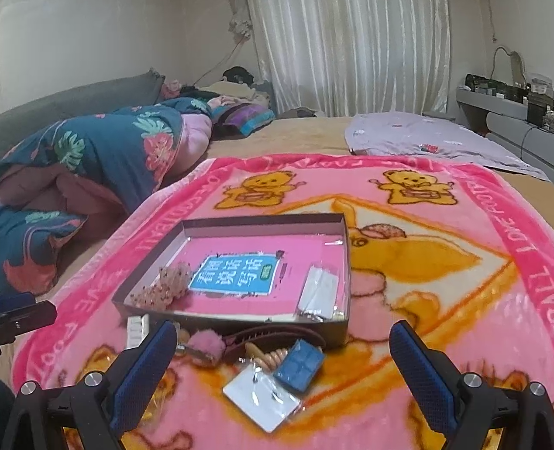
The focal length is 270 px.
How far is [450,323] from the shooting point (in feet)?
0.797

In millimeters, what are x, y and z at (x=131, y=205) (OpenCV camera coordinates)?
(-359, -55, 594)

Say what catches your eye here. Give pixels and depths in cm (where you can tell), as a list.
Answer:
- shallow box (341,242)
- pink hair ornament (163,288): 33.5 cm

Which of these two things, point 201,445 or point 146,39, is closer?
point 201,445

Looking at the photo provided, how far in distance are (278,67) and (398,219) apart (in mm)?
2597

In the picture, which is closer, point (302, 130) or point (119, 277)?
point (119, 277)

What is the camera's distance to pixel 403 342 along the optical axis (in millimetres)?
89

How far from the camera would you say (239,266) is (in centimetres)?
38.8

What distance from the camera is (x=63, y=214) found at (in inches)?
20.19

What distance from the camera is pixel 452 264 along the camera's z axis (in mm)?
326

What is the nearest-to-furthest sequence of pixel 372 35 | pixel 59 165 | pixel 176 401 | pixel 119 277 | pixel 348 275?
pixel 176 401 → pixel 348 275 → pixel 119 277 → pixel 59 165 → pixel 372 35

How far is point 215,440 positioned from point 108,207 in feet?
2.133

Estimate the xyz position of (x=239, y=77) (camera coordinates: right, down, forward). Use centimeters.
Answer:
(-39.5, -155.6, 249.3)

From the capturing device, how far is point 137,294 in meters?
0.321

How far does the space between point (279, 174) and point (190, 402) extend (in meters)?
0.604

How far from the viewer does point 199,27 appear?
230.1 centimetres

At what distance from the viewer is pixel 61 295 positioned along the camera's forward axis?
0.377 meters

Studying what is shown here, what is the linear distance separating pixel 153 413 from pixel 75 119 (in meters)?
0.679
